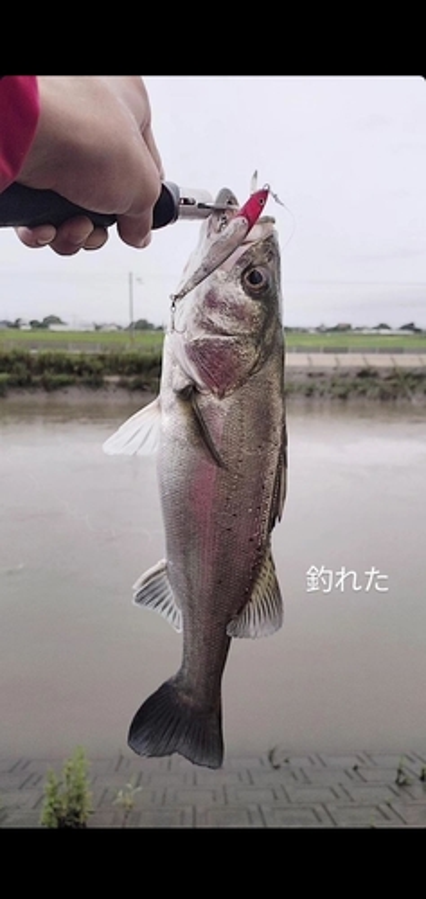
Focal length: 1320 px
depth at the fish at (x=213, y=480) (mm)	897
depth at the fishing lure at (x=227, y=241) (mm)	865
Euclidean distance the fish at (x=213, y=480) to the fishing lure at (x=227, y=241) (mm)	161
the fishing lure at (x=227, y=241) - width (mm)	15
the fish at (x=213, y=480) real-world length (mm)	383
the fishing lure at (x=227, y=241) end-to-end length (mm)	103
